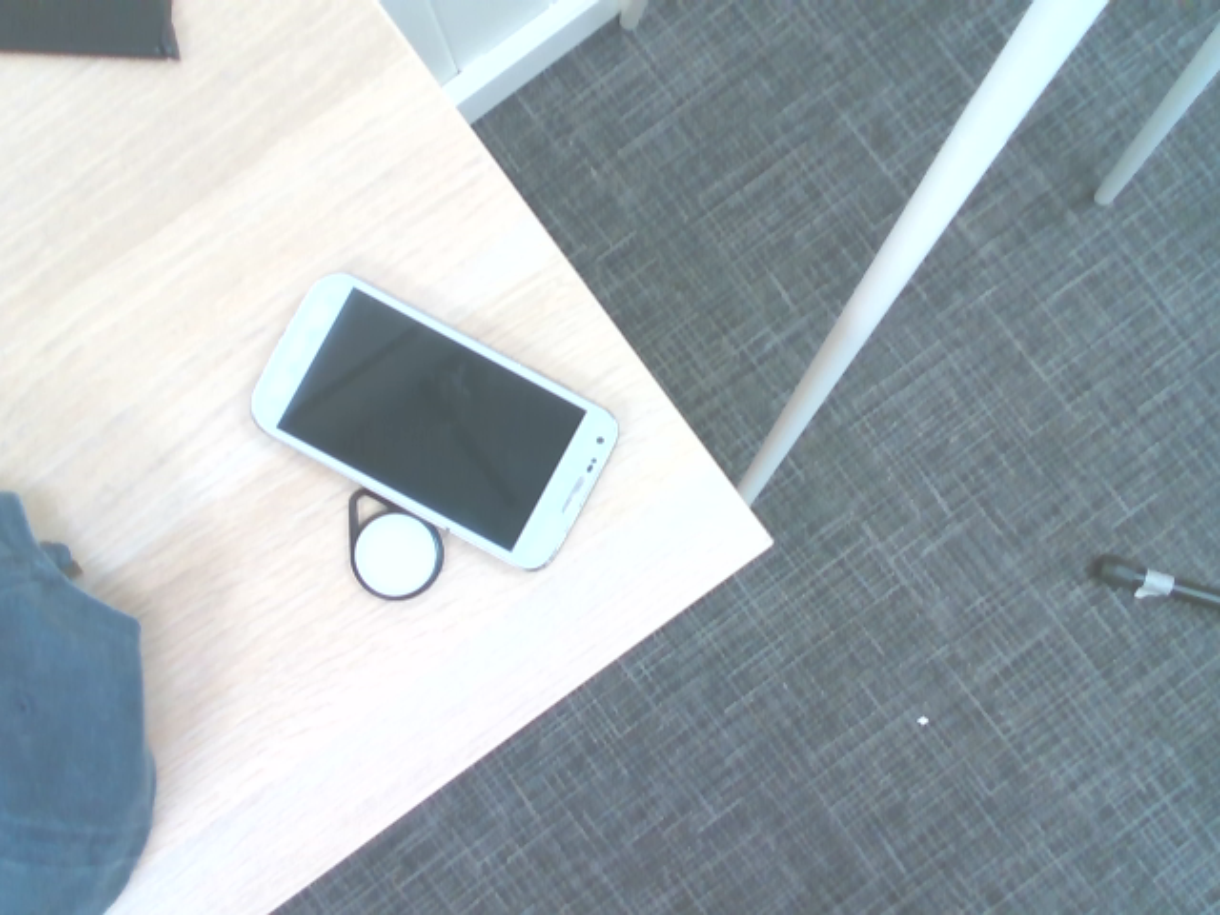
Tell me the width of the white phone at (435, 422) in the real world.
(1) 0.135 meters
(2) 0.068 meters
2
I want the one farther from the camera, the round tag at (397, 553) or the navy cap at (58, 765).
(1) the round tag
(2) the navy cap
1
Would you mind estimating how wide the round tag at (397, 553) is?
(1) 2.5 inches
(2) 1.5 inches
2
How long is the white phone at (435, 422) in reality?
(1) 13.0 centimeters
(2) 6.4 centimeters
1
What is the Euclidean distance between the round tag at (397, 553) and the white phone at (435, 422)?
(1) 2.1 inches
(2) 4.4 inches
1
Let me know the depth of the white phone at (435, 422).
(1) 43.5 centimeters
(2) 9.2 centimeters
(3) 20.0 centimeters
1
